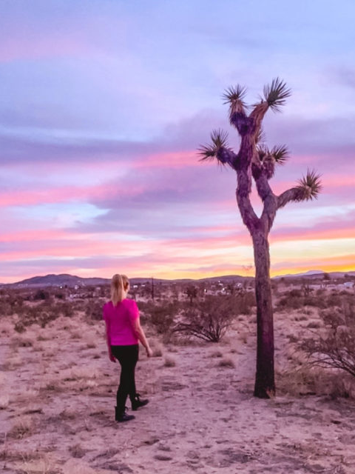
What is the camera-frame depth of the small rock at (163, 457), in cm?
710.2
